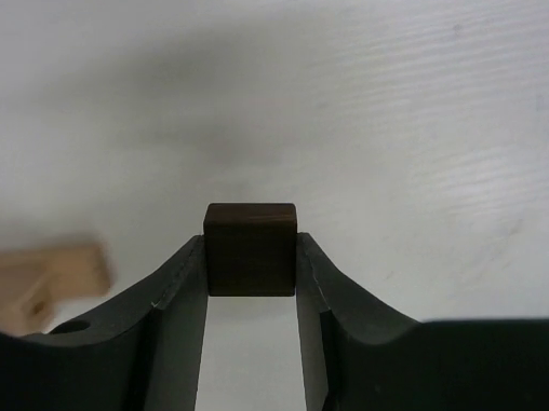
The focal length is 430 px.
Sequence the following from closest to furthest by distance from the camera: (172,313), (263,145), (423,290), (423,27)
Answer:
(172,313)
(423,27)
(263,145)
(423,290)

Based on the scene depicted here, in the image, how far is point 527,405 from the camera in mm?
31

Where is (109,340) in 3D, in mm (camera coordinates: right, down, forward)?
(-24, 19, 61)

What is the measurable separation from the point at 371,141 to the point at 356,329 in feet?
0.427

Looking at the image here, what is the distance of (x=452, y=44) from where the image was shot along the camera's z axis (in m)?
0.167

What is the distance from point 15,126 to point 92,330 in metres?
0.161

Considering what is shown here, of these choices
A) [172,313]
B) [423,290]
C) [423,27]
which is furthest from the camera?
[423,290]

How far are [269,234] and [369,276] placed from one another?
9.5 centimetres

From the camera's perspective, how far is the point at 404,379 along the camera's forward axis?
1.66 inches

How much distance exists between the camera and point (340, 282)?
9.8 centimetres

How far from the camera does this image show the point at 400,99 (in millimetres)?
178

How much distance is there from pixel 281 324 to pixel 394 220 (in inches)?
3.31

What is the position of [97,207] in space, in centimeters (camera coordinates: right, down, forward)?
(-8.7, 0.1, 20.8)

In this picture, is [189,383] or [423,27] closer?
[189,383]

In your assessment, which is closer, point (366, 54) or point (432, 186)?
point (366, 54)

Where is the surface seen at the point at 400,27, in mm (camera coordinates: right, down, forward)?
(50, -70, 165)

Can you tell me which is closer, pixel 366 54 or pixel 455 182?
pixel 366 54

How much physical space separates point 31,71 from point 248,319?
0.160 meters

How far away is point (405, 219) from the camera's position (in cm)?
20.2

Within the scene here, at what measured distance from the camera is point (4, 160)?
0.199m

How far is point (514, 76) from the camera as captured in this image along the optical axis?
0.171 m

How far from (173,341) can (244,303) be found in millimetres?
138

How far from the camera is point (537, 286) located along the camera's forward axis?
215 millimetres
